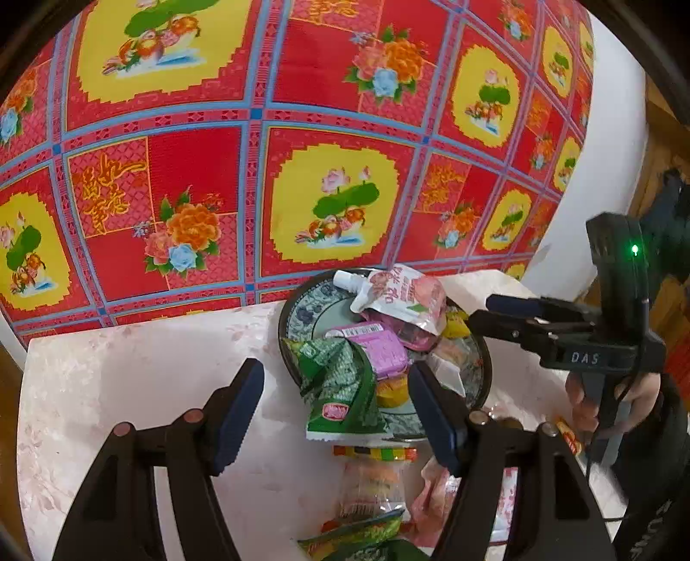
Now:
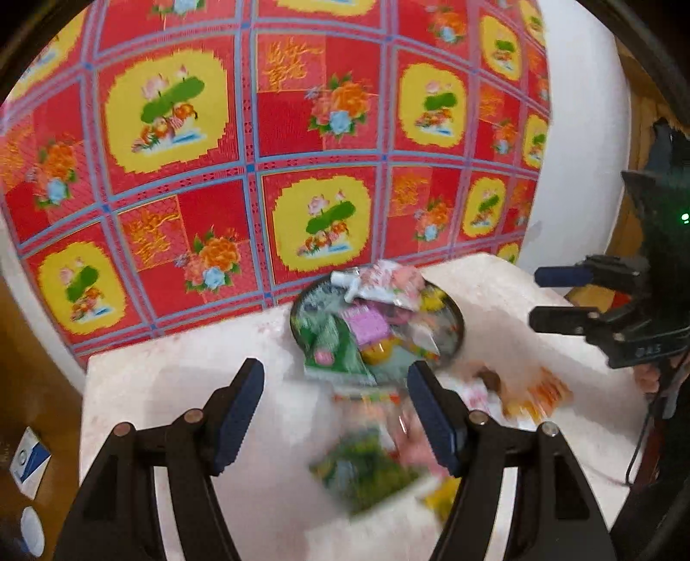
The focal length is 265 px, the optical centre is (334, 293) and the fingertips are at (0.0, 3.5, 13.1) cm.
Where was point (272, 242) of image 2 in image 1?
[266, 220]
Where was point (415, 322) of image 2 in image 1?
[439, 352]
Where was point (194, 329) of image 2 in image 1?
[152, 321]
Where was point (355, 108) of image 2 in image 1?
[406, 71]
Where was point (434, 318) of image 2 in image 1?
[457, 347]
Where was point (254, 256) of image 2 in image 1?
[240, 234]
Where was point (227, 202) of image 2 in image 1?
[215, 156]
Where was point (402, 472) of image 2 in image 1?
[422, 555]
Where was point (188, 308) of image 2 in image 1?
[147, 293]
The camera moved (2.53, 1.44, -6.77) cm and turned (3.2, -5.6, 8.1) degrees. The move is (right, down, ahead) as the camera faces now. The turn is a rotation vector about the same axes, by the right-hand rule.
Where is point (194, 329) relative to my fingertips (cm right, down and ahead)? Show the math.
Same point in image 1: (152, 321)
Lens distortion: too large to triangulate
Depth ≈ 26.2 cm
Right of the camera ≈ -15.5 cm
Down from the camera ≈ 3.9 cm
From the fingertips = (right, down, depth) - fingertips = (-15.5, 3.9, 26.2) - (0.0, 3.5, 13.1) = (-15.5, 0.4, 13.1) cm
Between the fingers? no
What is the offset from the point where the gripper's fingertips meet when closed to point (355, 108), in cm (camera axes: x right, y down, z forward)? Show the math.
Same point in image 1: (406, 71)
Lens distortion: too large to triangulate
Depth ≈ 21.8 cm
Right of the camera ≈ 2.1 cm
Down from the camera ≈ -18.7 cm
From the fingertips = (right, down, depth) - fingertips = (2.1, -18.7, 21.8) - (0.0, 3.5, 13.1) = (2.1, -22.2, 8.7) cm
Between the fingers? no
